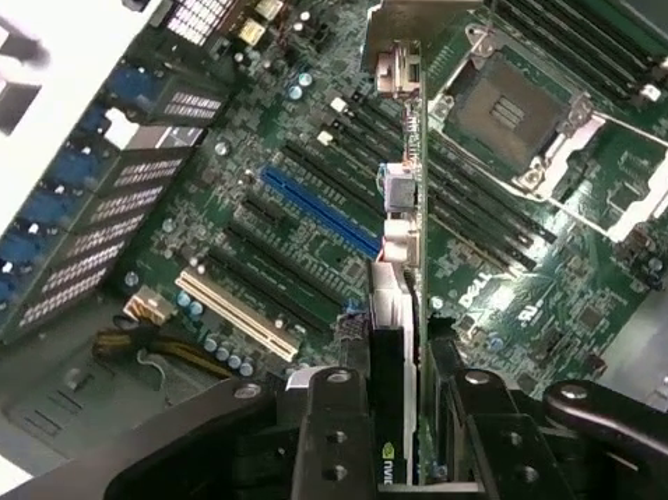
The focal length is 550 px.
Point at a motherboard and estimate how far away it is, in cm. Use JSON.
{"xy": [576, 173], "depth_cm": 34.1}
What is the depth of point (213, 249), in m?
0.337
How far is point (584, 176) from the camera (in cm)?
34.2
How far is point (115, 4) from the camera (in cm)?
18.7
